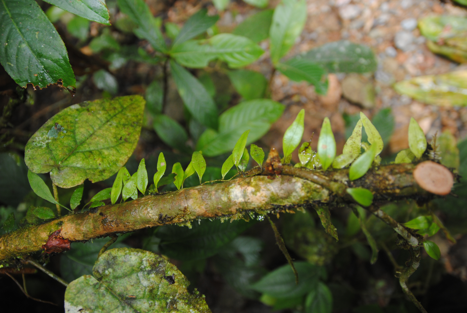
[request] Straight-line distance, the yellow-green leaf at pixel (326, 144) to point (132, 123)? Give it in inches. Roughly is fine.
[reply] 6 inches
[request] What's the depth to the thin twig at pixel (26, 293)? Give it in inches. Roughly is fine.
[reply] 8 inches
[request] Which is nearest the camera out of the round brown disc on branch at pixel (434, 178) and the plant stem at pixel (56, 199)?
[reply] the round brown disc on branch
